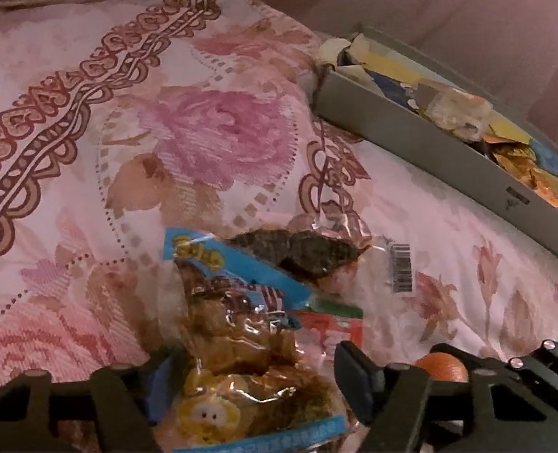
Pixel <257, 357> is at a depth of 128 mm.
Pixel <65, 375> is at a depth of 117 mm.
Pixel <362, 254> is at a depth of 200 mm.
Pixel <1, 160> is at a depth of 160 mm.
